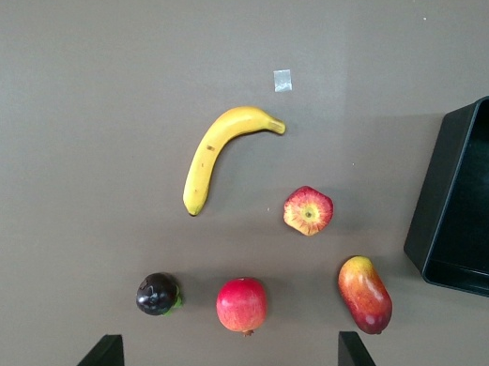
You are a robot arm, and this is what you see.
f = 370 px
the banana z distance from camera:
51.2 centimeters.
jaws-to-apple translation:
8.0 centimeters right, 2.4 centimeters up and 33.1 centimeters forward.
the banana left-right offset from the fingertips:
4.8 centimeters left.
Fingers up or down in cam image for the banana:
Up.
